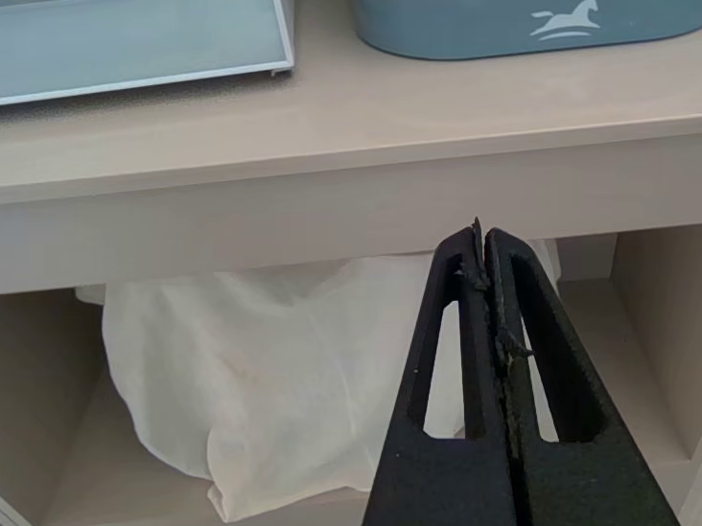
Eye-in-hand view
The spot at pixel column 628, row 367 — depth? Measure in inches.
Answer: Looks like 32.4 inches.
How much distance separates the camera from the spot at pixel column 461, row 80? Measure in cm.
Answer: Estimated at 48.2 centimeters.
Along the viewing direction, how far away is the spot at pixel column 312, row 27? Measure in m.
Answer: About 0.585 meters from the camera.
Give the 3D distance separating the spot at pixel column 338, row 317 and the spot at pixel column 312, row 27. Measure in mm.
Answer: I'd say 286 millimeters.
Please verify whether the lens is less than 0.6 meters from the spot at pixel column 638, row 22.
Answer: Yes
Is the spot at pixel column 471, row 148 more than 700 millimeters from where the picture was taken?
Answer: No
